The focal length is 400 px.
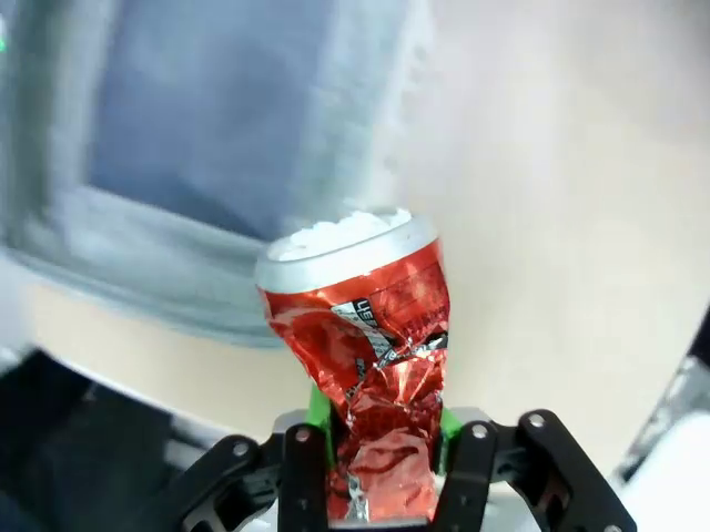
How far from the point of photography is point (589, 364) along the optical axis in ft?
0.950

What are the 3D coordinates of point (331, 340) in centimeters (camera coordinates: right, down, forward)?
(-0.6, 1.7, 10.3)

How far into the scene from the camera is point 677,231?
0.834ft

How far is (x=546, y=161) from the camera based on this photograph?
0.801ft

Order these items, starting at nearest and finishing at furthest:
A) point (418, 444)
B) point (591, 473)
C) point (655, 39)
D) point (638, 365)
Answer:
point (591, 473)
point (418, 444)
point (655, 39)
point (638, 365)

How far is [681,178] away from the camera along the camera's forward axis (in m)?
0.241

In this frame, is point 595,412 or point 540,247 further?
point 595,412

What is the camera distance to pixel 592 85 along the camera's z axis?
8.87 inches

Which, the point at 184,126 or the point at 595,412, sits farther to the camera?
the point at 595,412

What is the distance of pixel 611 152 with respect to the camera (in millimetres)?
239

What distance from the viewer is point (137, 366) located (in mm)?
299

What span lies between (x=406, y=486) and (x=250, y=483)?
0.046 m

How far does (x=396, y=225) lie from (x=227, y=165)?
0.178m

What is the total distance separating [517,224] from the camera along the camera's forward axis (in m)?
0.258

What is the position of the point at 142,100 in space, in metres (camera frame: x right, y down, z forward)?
(-0.142, -0.116, 0.228)

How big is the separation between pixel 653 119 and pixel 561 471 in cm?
27.9

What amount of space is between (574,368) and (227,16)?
362mm
